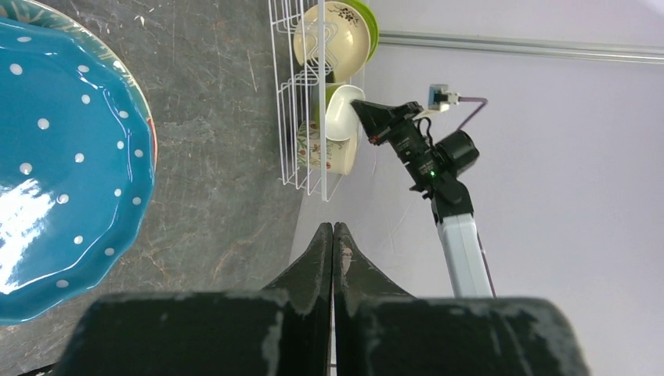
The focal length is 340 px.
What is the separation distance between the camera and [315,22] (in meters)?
0.646

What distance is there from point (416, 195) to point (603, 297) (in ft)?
1.510

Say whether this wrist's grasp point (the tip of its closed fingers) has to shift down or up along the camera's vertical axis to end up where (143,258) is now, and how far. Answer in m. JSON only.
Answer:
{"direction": "down", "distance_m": 0.061}

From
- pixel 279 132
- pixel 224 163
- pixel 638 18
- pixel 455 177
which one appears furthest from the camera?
pixel 638 18

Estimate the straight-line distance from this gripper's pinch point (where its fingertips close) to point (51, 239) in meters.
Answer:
0.240

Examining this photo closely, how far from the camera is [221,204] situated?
0.519 m

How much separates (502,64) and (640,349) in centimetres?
70.9

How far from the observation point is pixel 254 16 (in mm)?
516

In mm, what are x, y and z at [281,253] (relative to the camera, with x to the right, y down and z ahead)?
(-131, 151, 795)

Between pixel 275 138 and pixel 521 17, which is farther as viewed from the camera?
pixel 521 17

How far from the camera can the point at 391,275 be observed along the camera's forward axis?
84.4 cm

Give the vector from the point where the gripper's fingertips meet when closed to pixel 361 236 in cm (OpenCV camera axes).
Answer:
(6.4, 10.5, 72.5)

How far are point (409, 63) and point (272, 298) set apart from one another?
3.222 feet

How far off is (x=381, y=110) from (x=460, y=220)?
0.240 m

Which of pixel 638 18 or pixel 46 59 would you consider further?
pixel 638 18

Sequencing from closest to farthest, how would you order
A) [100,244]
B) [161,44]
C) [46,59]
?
1. [46,59]
2. [100,244]
3. [161,44]

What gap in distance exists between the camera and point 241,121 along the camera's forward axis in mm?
533

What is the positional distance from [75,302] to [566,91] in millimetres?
1010

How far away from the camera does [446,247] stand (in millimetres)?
558

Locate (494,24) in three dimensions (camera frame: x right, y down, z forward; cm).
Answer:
(40.0, -41.9, 85.4)

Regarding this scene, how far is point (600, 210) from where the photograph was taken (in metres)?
0.761

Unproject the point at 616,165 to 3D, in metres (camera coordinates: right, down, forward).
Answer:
(0.640, -0.053, 0.766)

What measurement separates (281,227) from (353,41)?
0.426 metres

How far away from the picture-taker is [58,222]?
25.7 cm

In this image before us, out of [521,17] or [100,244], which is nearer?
[100,244]

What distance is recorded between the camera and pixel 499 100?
854 mm

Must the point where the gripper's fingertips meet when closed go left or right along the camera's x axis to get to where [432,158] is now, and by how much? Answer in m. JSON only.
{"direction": "right", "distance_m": 0.172}
